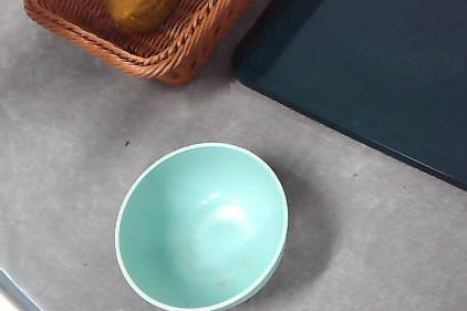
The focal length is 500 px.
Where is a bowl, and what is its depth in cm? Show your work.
Position in the image: (203, 217)
Edge pixels: (115, 227), (287, 227)
Span in the image = 287 - 115 = 172 px
Real span ~ 12.1 cm
Distance = focal length * real span / span in the image = 500 * 12.1 / 172 = 35.2 cm
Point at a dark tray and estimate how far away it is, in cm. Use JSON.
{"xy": [427, 59], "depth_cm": 37.7}
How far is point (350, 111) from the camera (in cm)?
38.0
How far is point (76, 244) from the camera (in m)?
0.417
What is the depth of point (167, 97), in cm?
44.4
